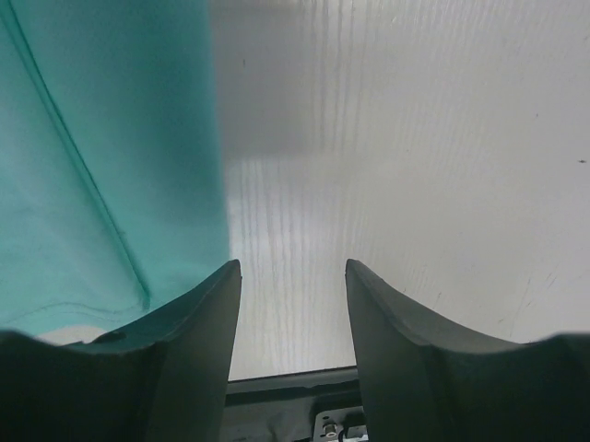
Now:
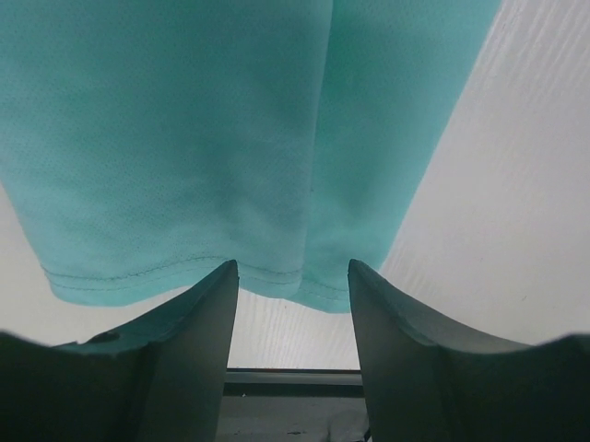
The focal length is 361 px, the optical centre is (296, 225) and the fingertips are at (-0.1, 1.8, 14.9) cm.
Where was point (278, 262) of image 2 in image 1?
[112, 304]
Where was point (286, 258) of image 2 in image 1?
[117, 299]
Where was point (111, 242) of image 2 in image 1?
out of view
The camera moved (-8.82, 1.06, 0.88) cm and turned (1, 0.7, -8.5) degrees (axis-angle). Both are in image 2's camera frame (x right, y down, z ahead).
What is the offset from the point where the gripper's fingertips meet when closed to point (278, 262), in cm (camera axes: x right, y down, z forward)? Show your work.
In image 1: (112, 304)
Lens distortion: small
Corrected for the turn = (112, 304) rotated by (-1, -0.7, 8.5) degrees = (96, 282)
Parallax in x = 96 - 278 = -182 px
Pixels from centre = 96 - 296 = -200 px
Depth = (focal length * move right - pixels from centre * move ahead) / parallax = (361 * (-8.82) - (-200) * 0.88) / (-182) = (-3184.02 - (-176)) / (-182) = -3008.02 / (-182) = 16.5 cm
Right of the camera = (x - centre x) * depth / focal length = (278 - 296) * 16.5 / 361 = -0.8 cm
Down from the camera = (y - centre y) * depth / focal length = (262 - 225) * 16.5 / 361 = 1.7 cm
Offset = (right, down, depth) - fingertips = (-0.8, 1.7, 16.5) - (-0.1, 1.8, 14.9) = (-0.7, -0.1, 1.6) cm
If I closed now, would that point be between the fingertips? maybe
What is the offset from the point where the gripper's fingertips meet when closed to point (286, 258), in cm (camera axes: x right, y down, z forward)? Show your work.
In image 1: (117, 299)
Lens distortion: small
Corrected for the turn = (117, 299) rotated by (-1, -0.7, 8.5) degrees = (101, 278)
Parallax in x = 101 - 286 = -185 px
Pixels from centre = 101 - 296 = -195 px
Depth = (focal length * move right - pixels from centre * move ahead) / parallax = (361 * (-8.82) - (-195) * 0.88) / (-185) = (-3184.02 - (-171.6)) / (-185) = -3012.42 / (-185) = 16.3 cm
Right of the camera = (x - centre x) * depth / focal length = (286 - 296) * 16.3 / 361 = -0.5 cm
Down from the camera = (y - centre y) * depth / focal length = (258 - 225) * 16.3 / 361 = 1.5 cm
Offset = (right, down, depth) - fingertips = (-0.5, 1.5, 16.3) - (-0.1, 1.8, 14.9) = (-0.4, -0.3, 1.4) cm
If I closed now, would that point be between the fingertips? maybe
